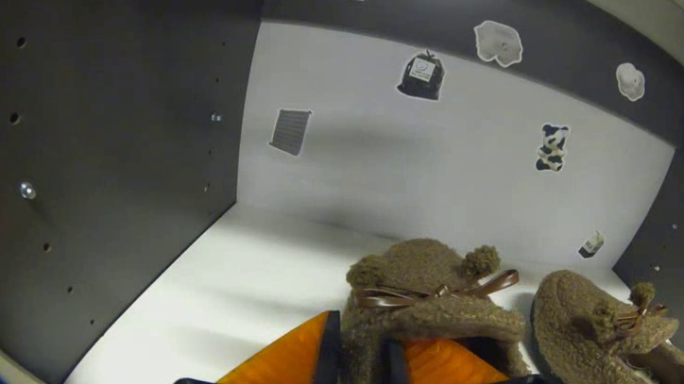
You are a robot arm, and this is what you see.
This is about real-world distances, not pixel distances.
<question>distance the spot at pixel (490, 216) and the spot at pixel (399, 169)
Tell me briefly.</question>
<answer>Just about 12 cm.</answer>
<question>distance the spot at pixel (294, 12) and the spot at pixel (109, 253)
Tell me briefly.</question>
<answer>Just about 26 cm.</answer>
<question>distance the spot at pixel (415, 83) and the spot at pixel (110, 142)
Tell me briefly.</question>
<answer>Just about 23 cm.</answer>
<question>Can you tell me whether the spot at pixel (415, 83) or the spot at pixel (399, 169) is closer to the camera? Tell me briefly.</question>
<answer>Pretty sure it's the spot at pixel (415, 83).</answer>
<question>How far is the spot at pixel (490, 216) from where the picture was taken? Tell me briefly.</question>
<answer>Approximately 29 cm.</answer>
